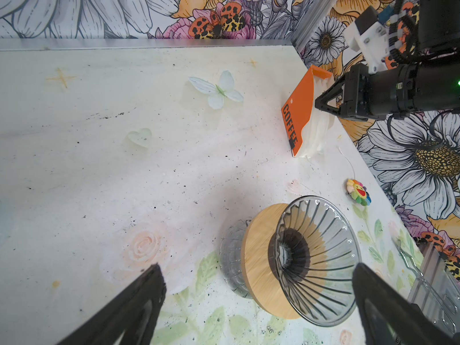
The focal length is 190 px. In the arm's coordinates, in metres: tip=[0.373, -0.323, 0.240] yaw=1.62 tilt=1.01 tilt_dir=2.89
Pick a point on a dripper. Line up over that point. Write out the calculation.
Dripper: at (318, 262)
Where the gripper would land: (188, 276)
Gap right in the image ≈ 0.132 m
Gap up in the image ≈ 0.013 m
Image right, in the arm's axes = (cos(yaw), sin(yaw)) = (cos(1.62), sin(1.62)) = (-0.049, 0.999)
Image up, in the arm's axes = (-sin(yaw), cos(yaw)) = (-0.999, -0.049)
Move = gap right × image right + gap up × image up = 0.132 × (-0.049, 0.999) + 0.013 × (-0.999, -0.049) = (-0.019, 0.131) m
Goal = tip + move = (0.373, -0.323) + (-0.019, 0.131) = (0.354, -0.192) m
Distance to move = √((-0.019)² + 0.131²) = 0.132 m
Lined up already (within 0.02 m)? 0.132 ≥ 0.02, so no
